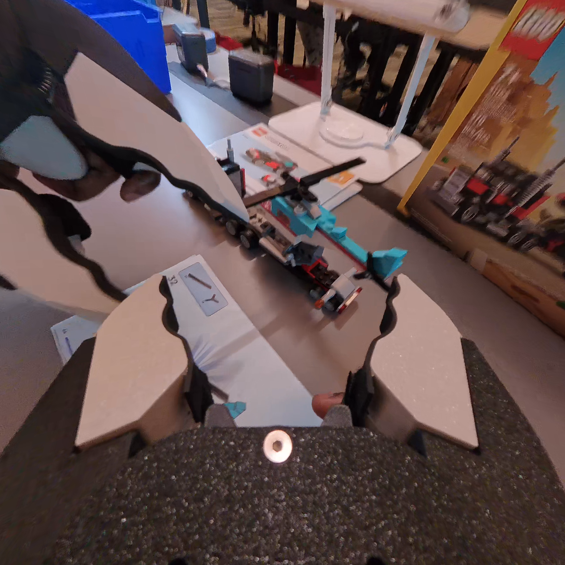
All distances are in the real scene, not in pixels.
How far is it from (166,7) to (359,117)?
0.702 metres

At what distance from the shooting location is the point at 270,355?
0.620ft

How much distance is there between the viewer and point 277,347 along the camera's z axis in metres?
0.195

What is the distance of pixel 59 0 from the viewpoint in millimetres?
90

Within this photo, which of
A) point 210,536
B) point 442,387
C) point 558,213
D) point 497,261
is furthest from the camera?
point 497,261

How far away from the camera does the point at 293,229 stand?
187 mm

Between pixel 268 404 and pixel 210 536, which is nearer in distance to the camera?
pixel 210 536

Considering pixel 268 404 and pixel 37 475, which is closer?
pixel 37 475

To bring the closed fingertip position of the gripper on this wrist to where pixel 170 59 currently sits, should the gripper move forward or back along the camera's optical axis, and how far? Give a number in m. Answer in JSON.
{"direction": "forward", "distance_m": 0.388}

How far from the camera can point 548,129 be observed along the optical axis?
0.173m

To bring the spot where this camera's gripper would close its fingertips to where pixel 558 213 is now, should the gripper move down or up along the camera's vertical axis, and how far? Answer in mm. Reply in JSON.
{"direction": "up", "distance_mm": 46}

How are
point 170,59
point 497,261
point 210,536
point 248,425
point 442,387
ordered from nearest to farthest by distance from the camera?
point 210,536 → point 442,387 → point 248,425 → point 497,261 → point 170,59

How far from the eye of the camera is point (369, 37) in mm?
1270

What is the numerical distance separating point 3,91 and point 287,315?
0.193 meters

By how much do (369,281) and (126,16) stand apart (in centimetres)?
48.9

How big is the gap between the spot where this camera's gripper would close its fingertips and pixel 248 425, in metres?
0.108

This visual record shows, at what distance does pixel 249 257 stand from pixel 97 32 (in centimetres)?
17.3

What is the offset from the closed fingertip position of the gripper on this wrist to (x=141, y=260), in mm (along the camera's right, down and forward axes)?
(-136, -13, 88)

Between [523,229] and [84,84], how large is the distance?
1.034 ft

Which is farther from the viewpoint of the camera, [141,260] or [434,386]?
[141,260]

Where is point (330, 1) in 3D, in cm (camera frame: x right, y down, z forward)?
(5.7, -33.7, 28.4)

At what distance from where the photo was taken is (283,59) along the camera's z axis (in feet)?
6.609

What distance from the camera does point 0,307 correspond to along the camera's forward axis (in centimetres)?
19.5

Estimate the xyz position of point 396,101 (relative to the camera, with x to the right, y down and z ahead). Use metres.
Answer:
(0.778, -1.232, 1.617)

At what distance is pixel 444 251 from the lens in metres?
0.271

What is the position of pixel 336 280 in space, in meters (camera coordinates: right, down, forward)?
(0.047, -0.001, 0.206)

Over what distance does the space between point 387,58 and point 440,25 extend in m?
1.280
